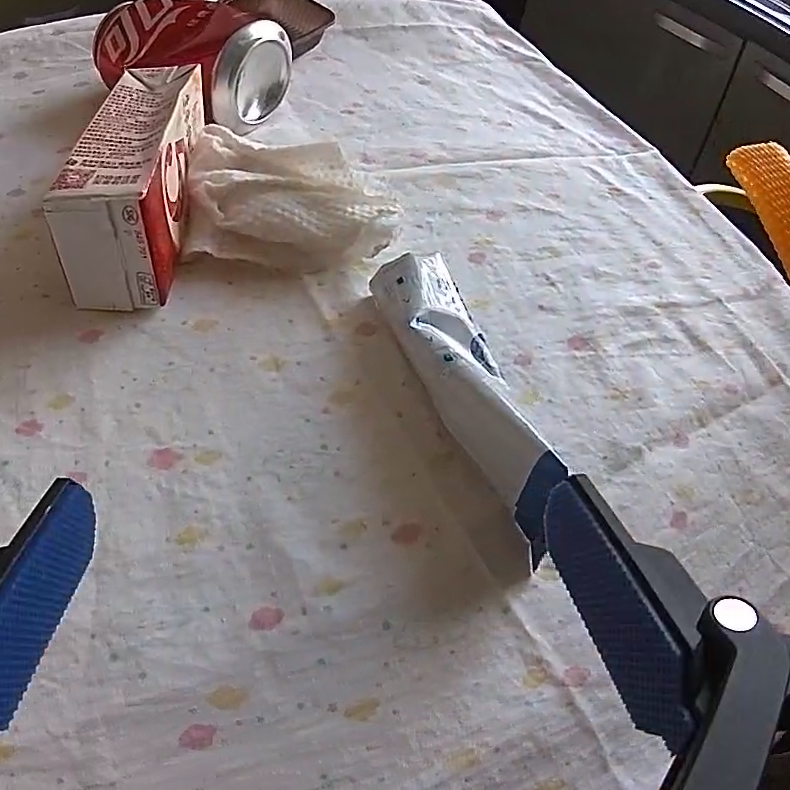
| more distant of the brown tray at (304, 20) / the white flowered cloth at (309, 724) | the brown tray |
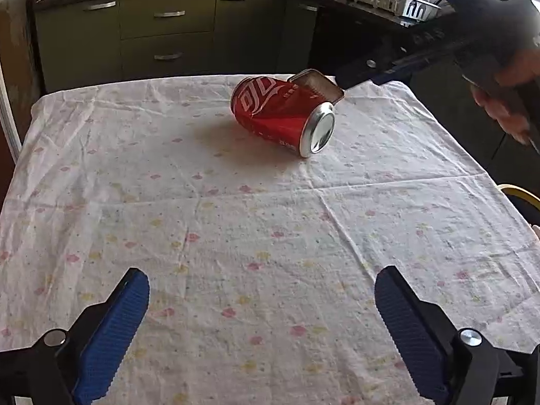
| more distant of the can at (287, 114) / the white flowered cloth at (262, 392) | the can |
